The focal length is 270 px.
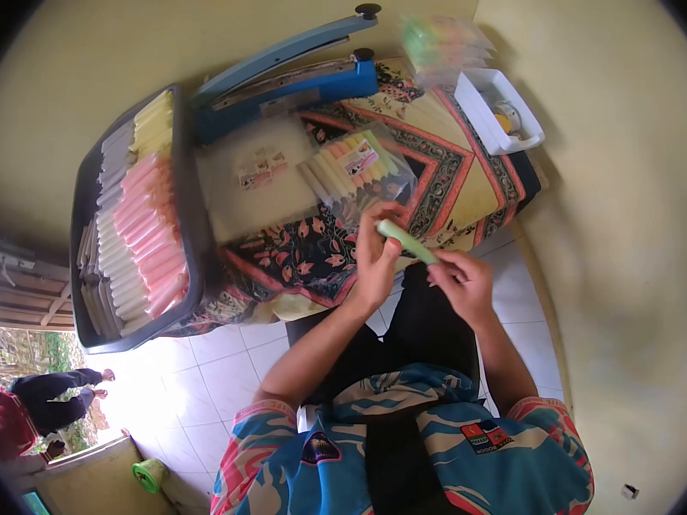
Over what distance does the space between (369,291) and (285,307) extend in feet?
0.90

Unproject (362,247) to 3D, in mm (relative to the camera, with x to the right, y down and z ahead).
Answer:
(24, -12, 330)

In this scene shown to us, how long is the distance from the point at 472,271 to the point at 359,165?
0.862 ft

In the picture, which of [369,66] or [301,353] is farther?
[369,66]

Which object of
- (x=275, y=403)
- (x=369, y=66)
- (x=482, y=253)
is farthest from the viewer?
(x=482, y=253)

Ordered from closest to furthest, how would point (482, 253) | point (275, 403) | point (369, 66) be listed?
point (275, 403)
point (369, 66)
point (482, 253)

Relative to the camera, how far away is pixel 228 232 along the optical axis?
1.479 feet

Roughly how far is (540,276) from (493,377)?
537 millimetres

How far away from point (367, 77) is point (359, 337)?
0.60 m

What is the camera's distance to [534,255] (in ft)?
2.30

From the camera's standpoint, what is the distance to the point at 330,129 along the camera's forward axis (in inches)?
19.42

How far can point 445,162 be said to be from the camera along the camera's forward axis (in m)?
0.46

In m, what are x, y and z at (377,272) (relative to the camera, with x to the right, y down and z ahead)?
(0.041, 0.018, 0.317)

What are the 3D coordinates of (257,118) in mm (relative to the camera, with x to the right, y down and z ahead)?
(-186, -296, 486)

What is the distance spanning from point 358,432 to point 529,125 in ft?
2.08

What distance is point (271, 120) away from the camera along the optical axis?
19.40 inches

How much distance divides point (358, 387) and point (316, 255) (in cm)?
24.6

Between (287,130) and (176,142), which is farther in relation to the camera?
(287,130)

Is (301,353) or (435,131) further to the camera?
(435,131)

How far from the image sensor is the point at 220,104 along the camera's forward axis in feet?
1.40

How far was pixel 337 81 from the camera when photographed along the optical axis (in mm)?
448

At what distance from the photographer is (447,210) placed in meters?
0.44

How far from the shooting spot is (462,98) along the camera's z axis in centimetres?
46.1
